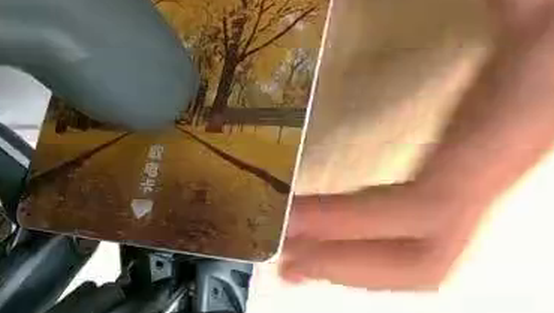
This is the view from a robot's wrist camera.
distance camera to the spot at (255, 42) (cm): 12
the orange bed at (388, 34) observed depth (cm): no orange bed in this image
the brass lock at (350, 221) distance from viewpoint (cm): not in view
